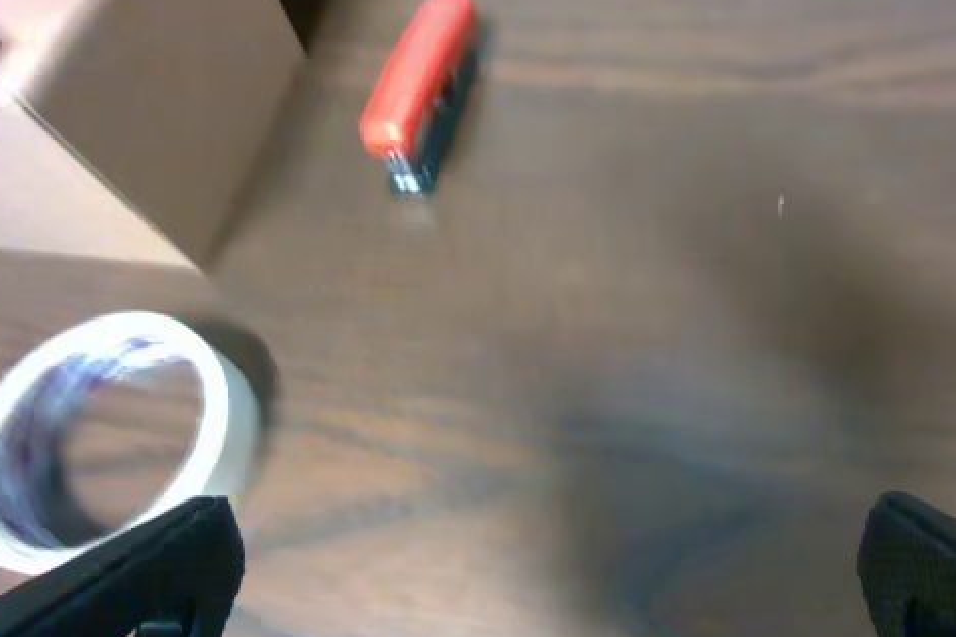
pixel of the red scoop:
not found
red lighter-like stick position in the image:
(419, 94)
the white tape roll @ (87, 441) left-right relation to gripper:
left
